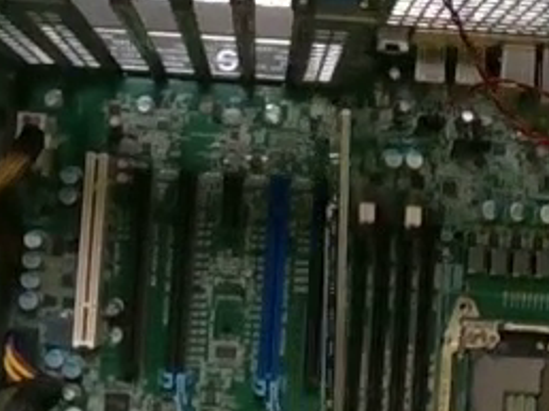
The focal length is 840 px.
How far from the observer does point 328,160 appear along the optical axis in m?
0.39

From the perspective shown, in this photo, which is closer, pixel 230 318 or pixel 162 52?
pixel 162 52

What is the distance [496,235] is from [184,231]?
0.468 feet

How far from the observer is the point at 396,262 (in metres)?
0.38

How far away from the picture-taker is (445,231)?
0.39 m

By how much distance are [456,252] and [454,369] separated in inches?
2.09

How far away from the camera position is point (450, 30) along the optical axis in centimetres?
35.3

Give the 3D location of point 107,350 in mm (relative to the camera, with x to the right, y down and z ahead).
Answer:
(-76, 66, 378)

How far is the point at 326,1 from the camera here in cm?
27.5

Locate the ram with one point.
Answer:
[341,324]

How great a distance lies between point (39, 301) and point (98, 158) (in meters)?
0.07

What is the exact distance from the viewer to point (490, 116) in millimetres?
388

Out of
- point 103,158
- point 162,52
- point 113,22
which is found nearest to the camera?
point 113,22

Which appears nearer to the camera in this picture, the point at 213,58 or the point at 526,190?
the point at 213,58

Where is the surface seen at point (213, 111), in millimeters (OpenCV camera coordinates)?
(-28, -43, 386)

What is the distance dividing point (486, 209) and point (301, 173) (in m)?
0.09

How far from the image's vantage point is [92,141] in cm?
38.4

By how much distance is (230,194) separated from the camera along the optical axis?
37.9 cm
